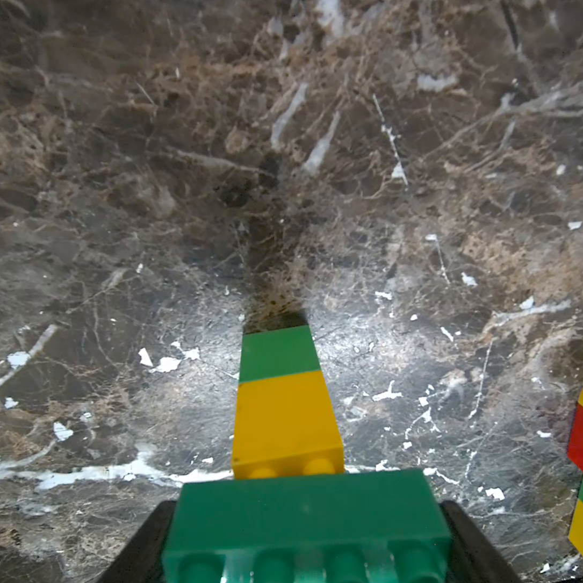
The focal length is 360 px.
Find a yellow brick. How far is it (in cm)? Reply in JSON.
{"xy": [285, 426], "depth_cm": 11.1}
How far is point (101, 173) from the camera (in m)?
0.137
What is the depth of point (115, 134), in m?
0.132
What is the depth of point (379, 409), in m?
0.194
